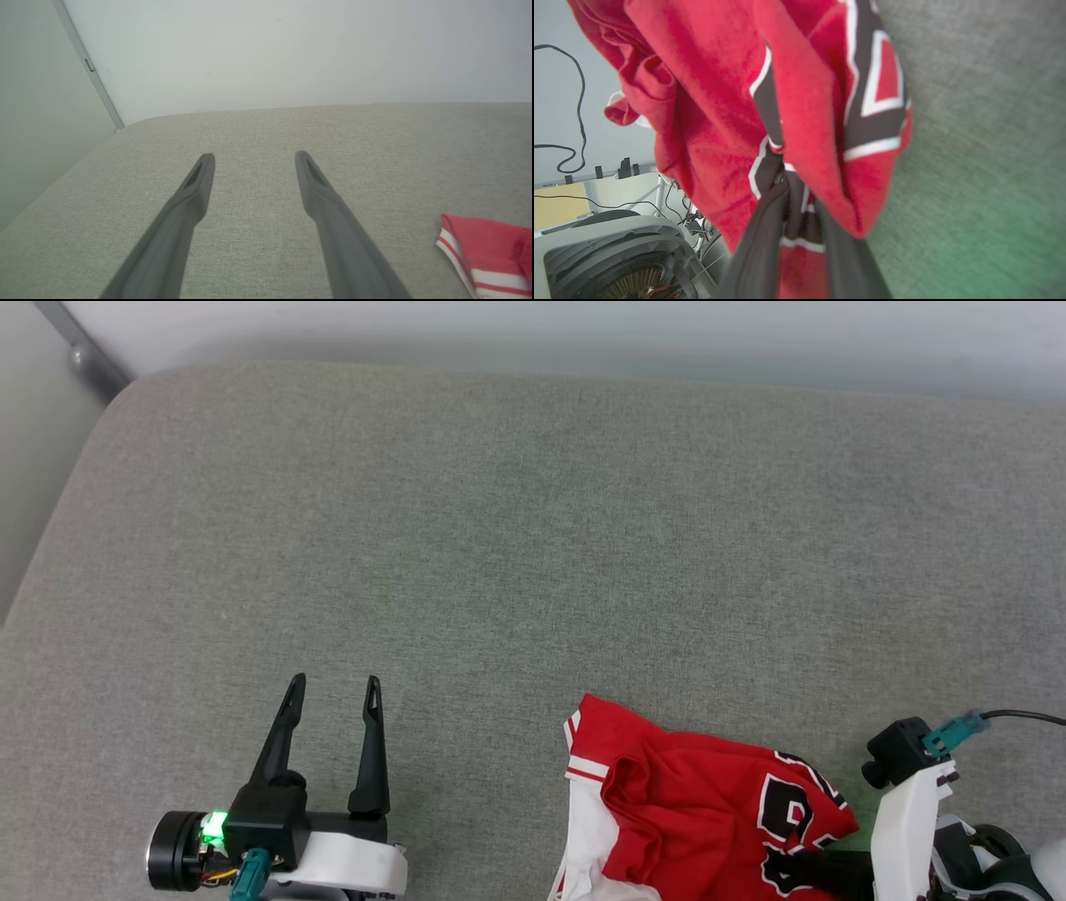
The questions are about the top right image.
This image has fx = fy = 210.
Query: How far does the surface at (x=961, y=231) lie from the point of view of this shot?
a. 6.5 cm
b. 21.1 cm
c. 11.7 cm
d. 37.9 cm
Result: a.
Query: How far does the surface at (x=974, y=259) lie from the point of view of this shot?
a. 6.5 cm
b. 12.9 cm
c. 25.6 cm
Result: a.
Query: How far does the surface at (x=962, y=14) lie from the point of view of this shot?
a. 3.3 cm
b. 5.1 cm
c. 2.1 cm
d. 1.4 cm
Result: b.
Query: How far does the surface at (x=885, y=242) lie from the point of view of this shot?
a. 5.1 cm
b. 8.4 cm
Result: b.
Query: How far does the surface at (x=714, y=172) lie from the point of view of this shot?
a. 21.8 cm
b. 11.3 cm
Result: b.
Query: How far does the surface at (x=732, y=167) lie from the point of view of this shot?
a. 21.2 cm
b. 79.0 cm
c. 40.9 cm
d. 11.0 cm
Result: d.
